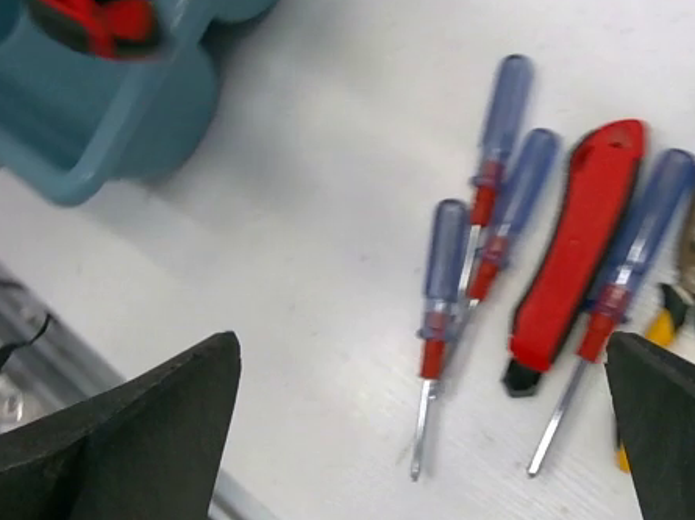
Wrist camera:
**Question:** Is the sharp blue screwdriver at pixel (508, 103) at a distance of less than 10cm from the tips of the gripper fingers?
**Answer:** No

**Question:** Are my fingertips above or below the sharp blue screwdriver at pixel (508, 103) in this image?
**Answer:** Below

